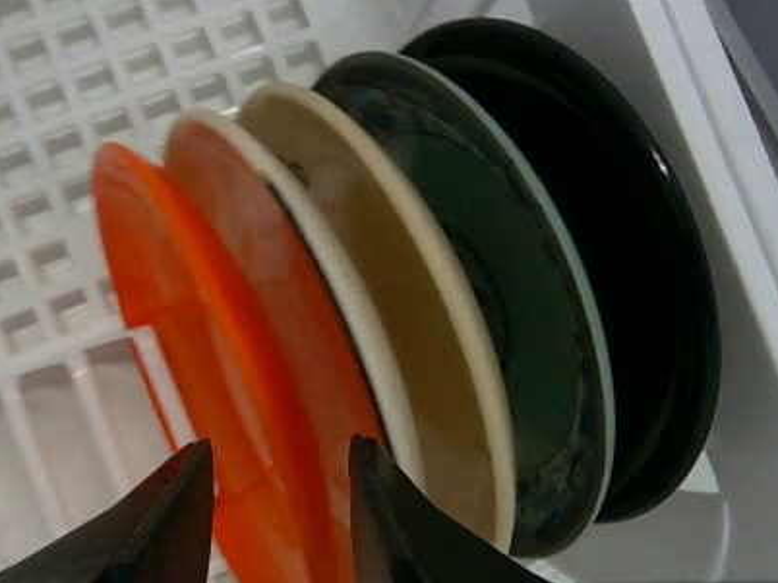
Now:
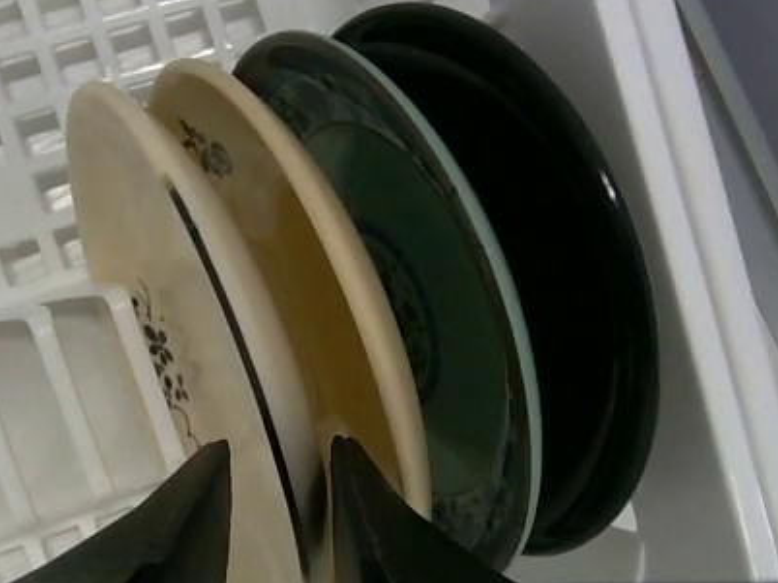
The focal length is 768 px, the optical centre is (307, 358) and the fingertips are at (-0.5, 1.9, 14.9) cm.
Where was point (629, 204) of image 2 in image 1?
[681, 179]
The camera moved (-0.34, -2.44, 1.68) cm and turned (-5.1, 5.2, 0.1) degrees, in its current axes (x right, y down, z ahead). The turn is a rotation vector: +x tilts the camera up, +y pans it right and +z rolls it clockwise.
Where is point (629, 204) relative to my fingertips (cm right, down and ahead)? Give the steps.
Same point in image 1: (681, 179)
Lens distortion: small
With the camera's turn undone = (681, 179) rotated by (5.1, -5.2, -0.1) degrees = (606, 113)
Parallax in y = 113 - 204 = -91 px
Pixels from centre = 113 - 358 = -245 px
Depth = (focal length * move down - pixels from centre * move ahead) / parallax = (768 * (-2.44) - (-245) * 1.68) / (-91) = (-1873.92 - (-411.6)) / (-91) = -1462.32 / (-91) = 16.1 cm
Right of the camera = (x - centre x) * depth / focal length = (629 - 307) * 16.1 / 768 = 6.8 cm
Down from the camera = (y - centre y) * depth / focal length = (204 - 358) * 16.1 / 768 = -3.2 cm
From the fingertips = (right, down, depth) - fingertips = (6.8, -3.2, 16.1) - (-0.5, 1.9, 14.9) = (7.3, -5.1, 1.2) cm
If I closed now, would that point be between the fingertips? no
